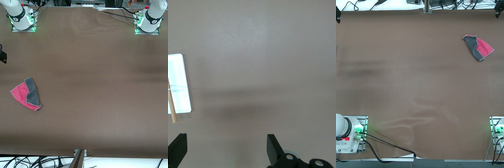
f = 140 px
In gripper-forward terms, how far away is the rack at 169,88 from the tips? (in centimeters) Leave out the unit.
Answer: 28.8
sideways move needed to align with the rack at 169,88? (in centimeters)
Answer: left 21.3
